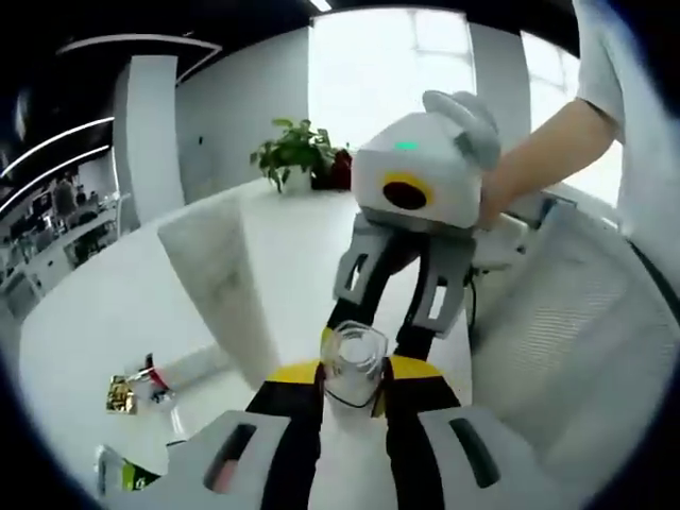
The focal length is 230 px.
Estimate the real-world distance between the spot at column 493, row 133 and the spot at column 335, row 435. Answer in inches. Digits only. 9.7
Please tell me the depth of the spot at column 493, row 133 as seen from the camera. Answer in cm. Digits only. 8.3
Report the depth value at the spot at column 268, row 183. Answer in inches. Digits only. 50.4
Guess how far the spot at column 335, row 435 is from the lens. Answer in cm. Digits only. 15.4
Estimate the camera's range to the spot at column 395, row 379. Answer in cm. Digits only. 8.2
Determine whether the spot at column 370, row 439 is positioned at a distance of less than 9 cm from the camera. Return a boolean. false
